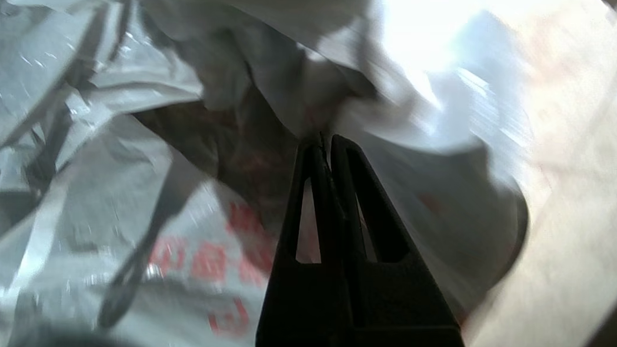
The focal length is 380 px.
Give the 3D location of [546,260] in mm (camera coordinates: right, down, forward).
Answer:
(315, 115, 514)

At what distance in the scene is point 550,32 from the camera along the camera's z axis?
378 mm

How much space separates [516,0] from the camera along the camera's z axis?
1.187ft

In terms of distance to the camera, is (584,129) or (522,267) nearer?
(584,129)

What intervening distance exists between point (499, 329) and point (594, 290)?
0.139 meters

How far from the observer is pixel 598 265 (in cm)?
52.2

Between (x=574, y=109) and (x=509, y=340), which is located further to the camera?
(x=509, y=340)

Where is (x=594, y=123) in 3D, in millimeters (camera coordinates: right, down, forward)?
(319, -56, 426)

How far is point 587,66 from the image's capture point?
396 millimetres

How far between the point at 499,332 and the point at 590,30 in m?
0.424

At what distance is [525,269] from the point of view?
1.702 feet

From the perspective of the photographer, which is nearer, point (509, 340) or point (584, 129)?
point (584, 129)

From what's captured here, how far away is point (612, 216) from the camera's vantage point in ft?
1.593

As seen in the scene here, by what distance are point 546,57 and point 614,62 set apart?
75 mm

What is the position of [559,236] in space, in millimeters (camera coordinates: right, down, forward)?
(322, 81, 496)

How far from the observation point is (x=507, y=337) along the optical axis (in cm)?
57.9

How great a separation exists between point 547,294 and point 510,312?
0.055 metres

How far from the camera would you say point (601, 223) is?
490mm

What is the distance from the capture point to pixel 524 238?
0.490 meters

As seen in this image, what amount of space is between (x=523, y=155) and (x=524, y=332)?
29.8 centimetres
